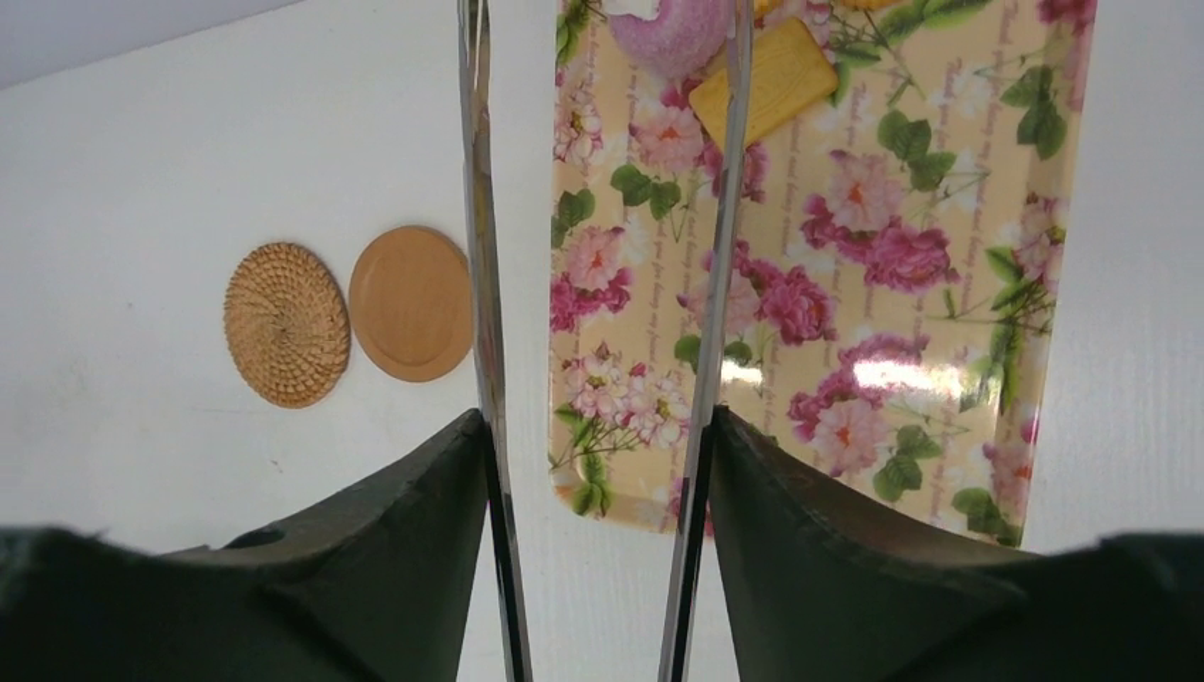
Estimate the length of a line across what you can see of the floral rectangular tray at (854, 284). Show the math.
Physical span: about 21.5 cm
Edge pixels: (553, 274), (1059, 274)
Span in pixels = 1059 - 553 = 506 px
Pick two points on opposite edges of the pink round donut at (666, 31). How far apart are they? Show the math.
Physical span: about 4.7 cm
Edge pixels: (615, 40), (724, 40)
Span in pixels = 724 - 615 = 109 px
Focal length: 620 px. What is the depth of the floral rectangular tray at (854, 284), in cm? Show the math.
Distance = focal length * physical span / span in pixels = 620 * 21.5 / 506 = 26.3 cm
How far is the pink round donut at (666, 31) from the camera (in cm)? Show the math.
Distance = focal length * physical span / span in pixels = 620 * 4.7 / 109 = 26.7 cm
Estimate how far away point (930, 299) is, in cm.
25.9
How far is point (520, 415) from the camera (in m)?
0.344
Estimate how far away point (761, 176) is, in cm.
27.8
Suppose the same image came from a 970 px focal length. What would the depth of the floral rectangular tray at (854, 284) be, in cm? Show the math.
Distance = focal length * physical span / span in pixels = 970 * 21.5 / 506 = 41.2 cm
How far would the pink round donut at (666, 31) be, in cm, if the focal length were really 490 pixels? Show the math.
Distance = focal length * physical span / span in pixels = 490 * 4.7 / 109 = 21.1 cm
